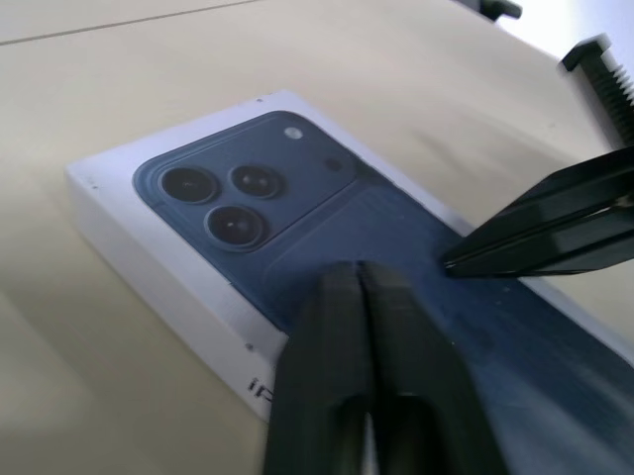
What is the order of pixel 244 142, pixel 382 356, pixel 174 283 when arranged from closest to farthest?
pixel 382 356
pixel 174 283
pixel 244 142

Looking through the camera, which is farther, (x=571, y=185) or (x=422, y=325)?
(x=571, y=185)

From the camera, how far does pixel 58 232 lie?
4.90 inches

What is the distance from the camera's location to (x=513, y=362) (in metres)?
0.110

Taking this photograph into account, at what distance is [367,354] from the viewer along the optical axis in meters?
0.062

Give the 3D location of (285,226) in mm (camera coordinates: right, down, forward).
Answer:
(-9, -4, 114)

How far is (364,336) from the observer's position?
6.5cm

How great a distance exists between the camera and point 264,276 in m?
0.099

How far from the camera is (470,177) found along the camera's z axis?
9.66 inches

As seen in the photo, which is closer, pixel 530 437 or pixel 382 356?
pixel 382 356

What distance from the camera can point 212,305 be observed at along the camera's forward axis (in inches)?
3.61

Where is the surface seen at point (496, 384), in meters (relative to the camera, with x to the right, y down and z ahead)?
(0.048, 0.039, 0.104)

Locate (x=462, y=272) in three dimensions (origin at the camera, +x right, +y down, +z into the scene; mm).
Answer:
(44, 10, 120)

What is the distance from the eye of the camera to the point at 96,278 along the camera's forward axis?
0.118 metres

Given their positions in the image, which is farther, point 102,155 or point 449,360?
point 102,155

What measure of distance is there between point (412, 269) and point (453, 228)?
1.21 inches

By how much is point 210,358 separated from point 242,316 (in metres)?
0.021

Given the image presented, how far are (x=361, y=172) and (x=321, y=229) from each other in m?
0.036

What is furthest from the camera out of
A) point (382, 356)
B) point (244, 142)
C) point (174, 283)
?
point (244, 142)

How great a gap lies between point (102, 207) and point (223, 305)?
0.137 ft

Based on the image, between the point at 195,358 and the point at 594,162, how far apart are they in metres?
0.136

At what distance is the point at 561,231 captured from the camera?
0.114 m
